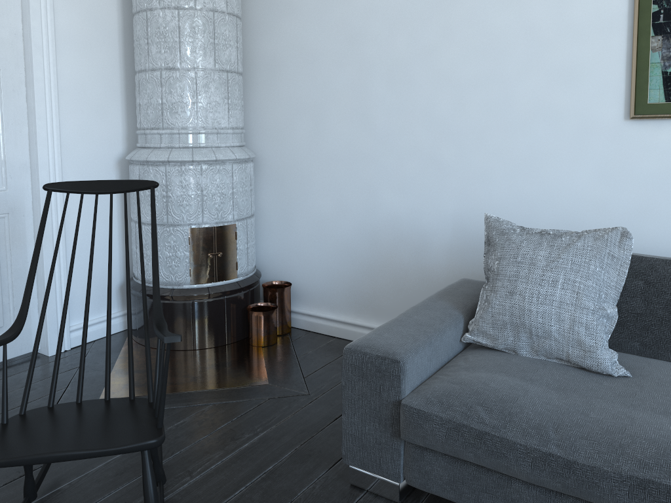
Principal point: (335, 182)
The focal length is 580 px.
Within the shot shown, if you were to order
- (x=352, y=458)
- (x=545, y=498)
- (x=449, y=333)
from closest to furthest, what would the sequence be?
1. (x=545, y=498)
2. (x=352, y=458)
3. (x=449, y=333)

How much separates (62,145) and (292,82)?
4.25 ft

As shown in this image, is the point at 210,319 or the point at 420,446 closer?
the point at 420,446

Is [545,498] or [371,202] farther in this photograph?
[371,202]

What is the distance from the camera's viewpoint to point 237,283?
10.6 feet

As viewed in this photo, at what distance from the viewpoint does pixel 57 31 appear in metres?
3.03

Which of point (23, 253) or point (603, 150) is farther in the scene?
point (23, 253)

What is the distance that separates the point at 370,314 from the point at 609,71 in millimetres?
1706

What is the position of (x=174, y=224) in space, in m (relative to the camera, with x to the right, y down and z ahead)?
(-0.86, 0.22, 3.07)

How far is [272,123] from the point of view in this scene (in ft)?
11.3

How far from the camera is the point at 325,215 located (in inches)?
130

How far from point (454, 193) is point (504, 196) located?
0.81 ft

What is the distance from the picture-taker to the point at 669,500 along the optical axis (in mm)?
1347

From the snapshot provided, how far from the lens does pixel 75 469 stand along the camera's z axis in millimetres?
2023

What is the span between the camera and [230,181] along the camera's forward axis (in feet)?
10.4

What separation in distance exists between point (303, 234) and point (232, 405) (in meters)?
1.15

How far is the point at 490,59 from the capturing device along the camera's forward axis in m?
2.69

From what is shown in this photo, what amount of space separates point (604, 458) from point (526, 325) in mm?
547

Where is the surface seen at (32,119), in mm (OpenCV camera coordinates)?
(-1549, -323, 2948)

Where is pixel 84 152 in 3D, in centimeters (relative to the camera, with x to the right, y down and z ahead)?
(-139, -16, 319)

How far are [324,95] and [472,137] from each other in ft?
2.94

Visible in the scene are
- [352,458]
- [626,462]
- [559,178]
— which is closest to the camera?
[626,462]

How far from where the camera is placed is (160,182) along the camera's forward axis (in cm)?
306
